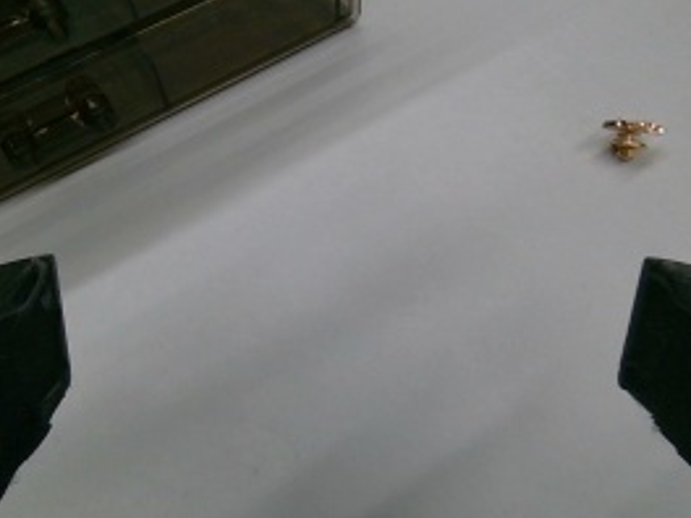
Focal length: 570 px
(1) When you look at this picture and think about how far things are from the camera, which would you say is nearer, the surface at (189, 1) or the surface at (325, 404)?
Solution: The nearer one is the surface at (325, 404).
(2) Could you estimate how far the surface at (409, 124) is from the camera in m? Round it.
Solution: That's 0.19 m.
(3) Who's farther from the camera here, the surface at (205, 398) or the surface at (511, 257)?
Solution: It's the surface at (511, 257).
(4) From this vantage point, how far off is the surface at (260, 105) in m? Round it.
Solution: 0.20 m or so.
